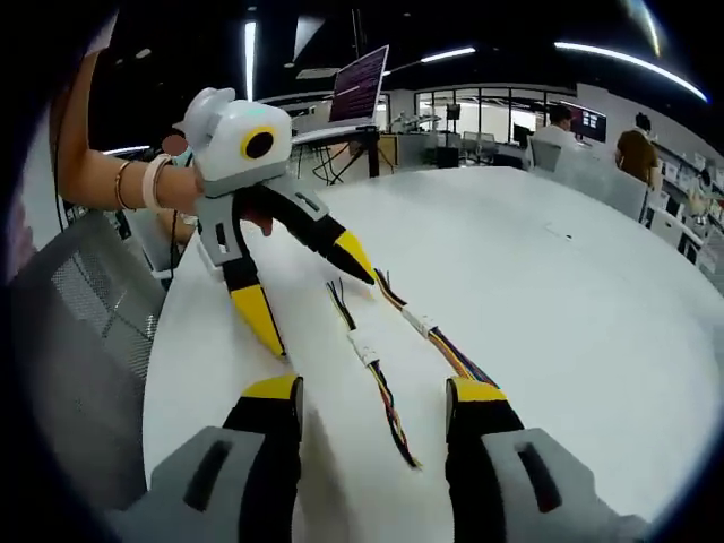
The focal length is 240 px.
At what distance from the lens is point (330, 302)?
0.22 meters

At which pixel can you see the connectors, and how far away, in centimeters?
(364, 345), 17.2 centimeters

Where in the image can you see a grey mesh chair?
(79, 328)

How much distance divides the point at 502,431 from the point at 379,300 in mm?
161

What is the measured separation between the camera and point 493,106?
3781 millimetres

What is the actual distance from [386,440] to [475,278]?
0.590ft

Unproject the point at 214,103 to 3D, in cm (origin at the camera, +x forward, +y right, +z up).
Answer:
(11.1, -11.2, 12.5)

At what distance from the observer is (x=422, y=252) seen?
0.28 meters

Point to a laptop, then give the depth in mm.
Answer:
[364,85], 510 mm

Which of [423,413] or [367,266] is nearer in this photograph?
[423,413]

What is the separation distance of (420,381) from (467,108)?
6.16 m

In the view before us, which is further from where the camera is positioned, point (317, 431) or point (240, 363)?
point (240, 363)

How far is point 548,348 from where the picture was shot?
14.7 centimetres

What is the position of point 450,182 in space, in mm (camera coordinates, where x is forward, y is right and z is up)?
(573, 217, 246)

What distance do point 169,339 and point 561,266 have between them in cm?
47.0

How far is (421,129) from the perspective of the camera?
428.5 cm

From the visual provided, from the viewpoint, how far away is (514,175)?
28.41 inches

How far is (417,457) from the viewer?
0.334 feet

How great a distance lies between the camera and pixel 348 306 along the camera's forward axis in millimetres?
211

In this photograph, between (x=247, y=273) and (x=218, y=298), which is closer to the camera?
(x=247, y=273)
